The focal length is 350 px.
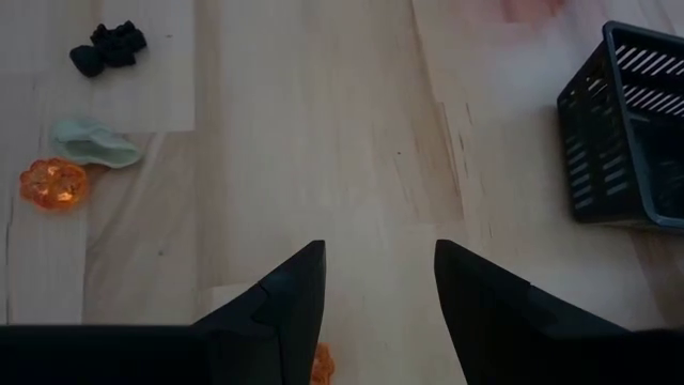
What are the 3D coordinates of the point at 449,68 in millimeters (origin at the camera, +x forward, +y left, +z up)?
(223, -67, 80)

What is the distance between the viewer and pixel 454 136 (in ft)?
0.68

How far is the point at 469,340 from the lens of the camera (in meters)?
0.08

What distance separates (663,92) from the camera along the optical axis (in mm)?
220

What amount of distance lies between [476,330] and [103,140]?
0.544 feet

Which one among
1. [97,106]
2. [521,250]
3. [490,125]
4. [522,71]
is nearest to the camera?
[97,106]

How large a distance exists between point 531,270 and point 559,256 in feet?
0.07

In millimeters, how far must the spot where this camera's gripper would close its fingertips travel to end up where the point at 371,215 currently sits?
74

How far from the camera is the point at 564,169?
217 millimetres

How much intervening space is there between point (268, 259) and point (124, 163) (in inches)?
3.18

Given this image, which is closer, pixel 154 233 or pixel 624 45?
pixel 154 233

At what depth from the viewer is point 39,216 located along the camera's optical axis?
151 mm

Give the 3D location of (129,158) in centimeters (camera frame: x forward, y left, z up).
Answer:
(16.2, 10.1, 1.6)

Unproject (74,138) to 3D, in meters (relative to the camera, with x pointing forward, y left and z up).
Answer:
(0.147, 0.116, 0.024)

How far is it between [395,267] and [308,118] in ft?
0.30

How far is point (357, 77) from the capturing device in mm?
207

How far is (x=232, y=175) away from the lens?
174 mm

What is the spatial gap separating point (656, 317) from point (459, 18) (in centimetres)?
22.0

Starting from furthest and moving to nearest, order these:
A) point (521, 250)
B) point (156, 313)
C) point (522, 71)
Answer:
1. point (522, 71)
2. point (521, 250)
3. point (156, 313)

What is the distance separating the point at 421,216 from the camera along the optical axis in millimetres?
188

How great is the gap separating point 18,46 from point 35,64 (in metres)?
0.01

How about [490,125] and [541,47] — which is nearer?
[490,125]

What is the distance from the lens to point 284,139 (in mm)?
186

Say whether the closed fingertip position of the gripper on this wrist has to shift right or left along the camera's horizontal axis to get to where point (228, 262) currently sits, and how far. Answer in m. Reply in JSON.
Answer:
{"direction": "left", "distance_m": 0.065}

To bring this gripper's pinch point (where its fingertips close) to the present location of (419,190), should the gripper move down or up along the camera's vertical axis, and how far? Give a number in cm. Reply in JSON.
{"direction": "up", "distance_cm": 2.0}

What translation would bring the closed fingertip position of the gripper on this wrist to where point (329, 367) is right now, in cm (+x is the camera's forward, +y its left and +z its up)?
(4.6, 1.8, -5.9)

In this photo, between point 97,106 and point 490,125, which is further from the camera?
point 490,125
